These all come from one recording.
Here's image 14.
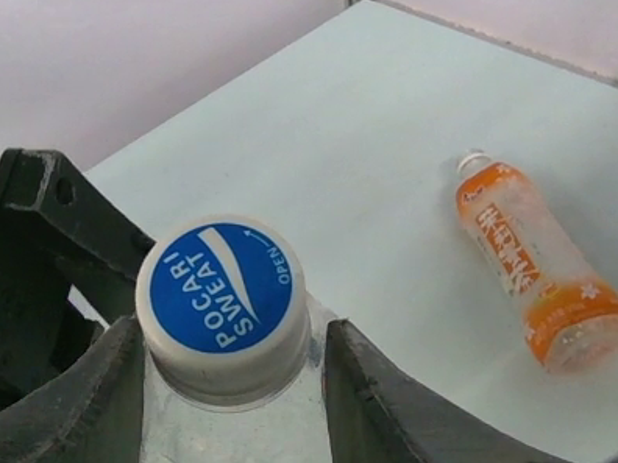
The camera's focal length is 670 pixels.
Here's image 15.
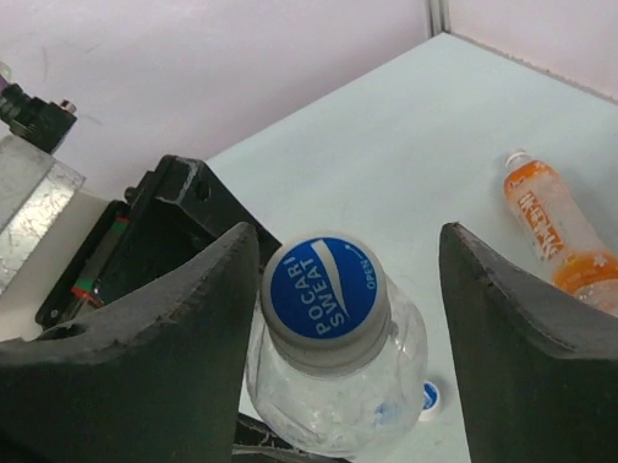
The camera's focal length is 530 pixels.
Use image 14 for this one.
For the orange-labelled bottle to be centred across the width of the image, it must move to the left.
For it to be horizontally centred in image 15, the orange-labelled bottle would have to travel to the left.
